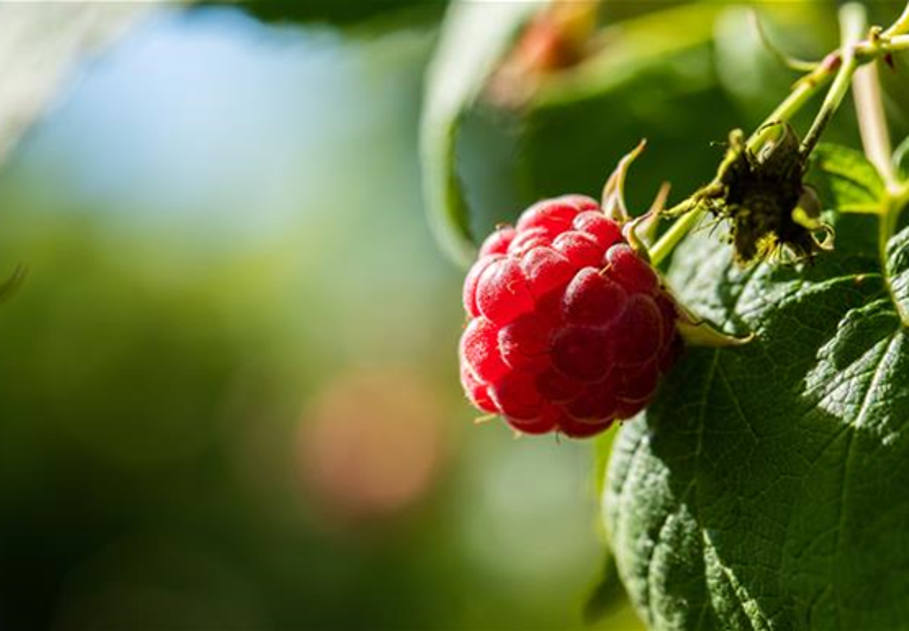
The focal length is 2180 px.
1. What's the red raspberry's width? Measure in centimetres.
2.0
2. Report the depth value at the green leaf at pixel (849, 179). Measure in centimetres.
18.8
